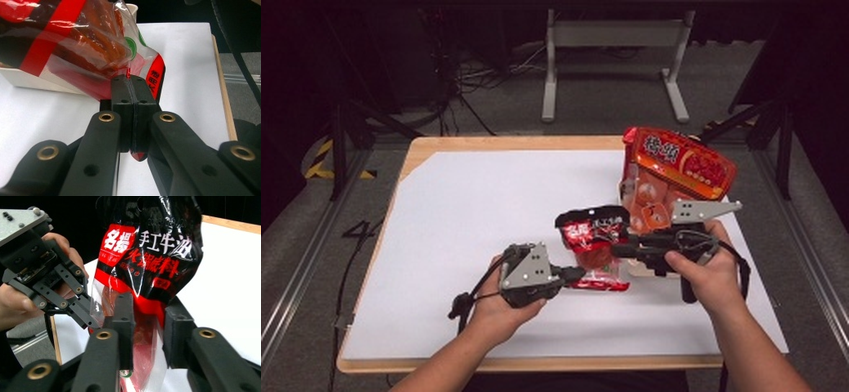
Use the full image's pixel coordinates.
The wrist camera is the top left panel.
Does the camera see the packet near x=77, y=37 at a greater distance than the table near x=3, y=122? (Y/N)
N.
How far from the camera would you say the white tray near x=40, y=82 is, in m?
0.269 m.
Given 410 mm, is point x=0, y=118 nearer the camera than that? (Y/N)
Y.
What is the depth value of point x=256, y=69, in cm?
130.4 cm.
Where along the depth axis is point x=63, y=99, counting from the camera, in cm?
27.7 cm.
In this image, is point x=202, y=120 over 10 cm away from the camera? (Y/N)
Y.
